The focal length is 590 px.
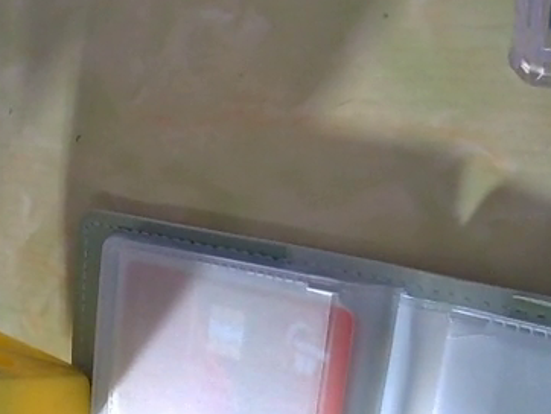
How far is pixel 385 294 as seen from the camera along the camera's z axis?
11.2 cm

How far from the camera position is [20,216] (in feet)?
0.549

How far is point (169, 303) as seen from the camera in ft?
0.430

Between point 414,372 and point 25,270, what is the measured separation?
0.116m

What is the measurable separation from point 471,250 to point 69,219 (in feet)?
0.338

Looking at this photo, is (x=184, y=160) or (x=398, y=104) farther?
(x=184, y=160)

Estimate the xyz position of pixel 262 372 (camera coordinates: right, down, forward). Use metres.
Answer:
(-0.003, 0.034, 0.122)

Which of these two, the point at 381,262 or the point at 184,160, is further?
the point at 184,160

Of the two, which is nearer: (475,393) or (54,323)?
(475,393)

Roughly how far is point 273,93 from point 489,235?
0.052 m

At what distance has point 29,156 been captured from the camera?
164 mm

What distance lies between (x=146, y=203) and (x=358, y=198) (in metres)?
0.054

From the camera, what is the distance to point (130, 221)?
147 mm

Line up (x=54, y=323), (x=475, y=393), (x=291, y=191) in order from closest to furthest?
(x=475, y=393) → (x=291, y=191) → (x=54, y=323)

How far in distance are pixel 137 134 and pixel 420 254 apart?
0.074 metres

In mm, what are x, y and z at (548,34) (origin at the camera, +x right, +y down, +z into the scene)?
(45, -29, 106)

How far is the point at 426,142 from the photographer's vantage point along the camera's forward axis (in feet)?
0.381

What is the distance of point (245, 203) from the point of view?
13.4 cm

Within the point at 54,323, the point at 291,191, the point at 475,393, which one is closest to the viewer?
the point at 475,393

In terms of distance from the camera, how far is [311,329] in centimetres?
11.7

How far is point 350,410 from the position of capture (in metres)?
0.115

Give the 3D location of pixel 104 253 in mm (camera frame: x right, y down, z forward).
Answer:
(-42, 11, 141)

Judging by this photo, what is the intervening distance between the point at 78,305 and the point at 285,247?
67 millimetres
